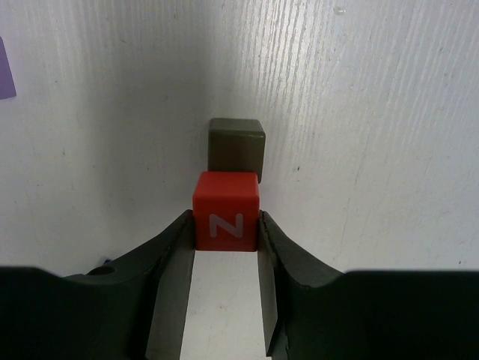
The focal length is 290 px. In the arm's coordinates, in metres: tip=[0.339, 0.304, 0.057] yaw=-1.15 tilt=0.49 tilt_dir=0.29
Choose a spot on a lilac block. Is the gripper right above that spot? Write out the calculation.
Lilac block: pixel (7, 86)
Where the gripper would land: (227, 217)
Gap right in the image ≈ -0.116 m
Gap up in the image ≈ 0.059 m
Image right, in the arm's axes = (cos(yaw), sin(yaw)) = (cos(-1.15), sin(-1.15)) = (0.408, -0.913)
Image up, in the arm's axes = (-sin(yaw), cos(yaw)) = (0.913, 0.408)
Move = gap right × image right + gap up × image up = -0.116 × (0.408, -0.913) + 0.059 × (0.913, 0.408) = (0.007, 0.130) m
New position = tip + move = (0.339, 0.304) + (0.007, 0.130) = (0.346, 0.434) m
Distance to move = √(0.007² + 0.130²) = 0.130 m
Lined up (within 0.02 m)? 0.130 ≥ 0.02, so no
